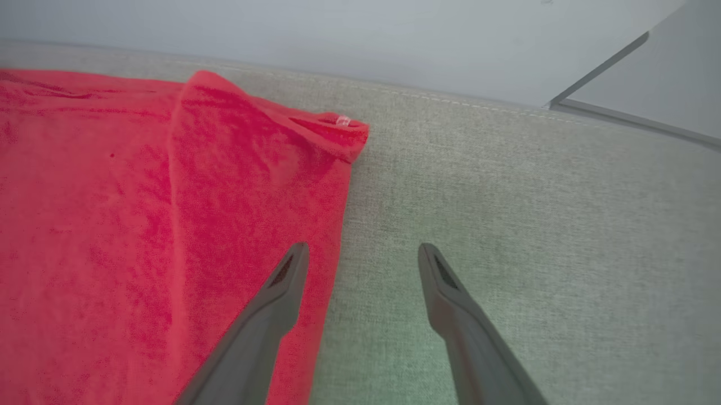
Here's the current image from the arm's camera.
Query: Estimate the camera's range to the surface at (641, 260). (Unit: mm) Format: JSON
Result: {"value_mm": 161}
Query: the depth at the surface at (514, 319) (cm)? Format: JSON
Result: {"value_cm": 14.5}
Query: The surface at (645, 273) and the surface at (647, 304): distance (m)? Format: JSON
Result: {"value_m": 0.019}
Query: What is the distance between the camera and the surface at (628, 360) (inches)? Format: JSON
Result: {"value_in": 5.9}
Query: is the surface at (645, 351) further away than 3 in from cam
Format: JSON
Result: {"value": true}
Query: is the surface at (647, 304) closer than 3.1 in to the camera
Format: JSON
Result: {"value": false}
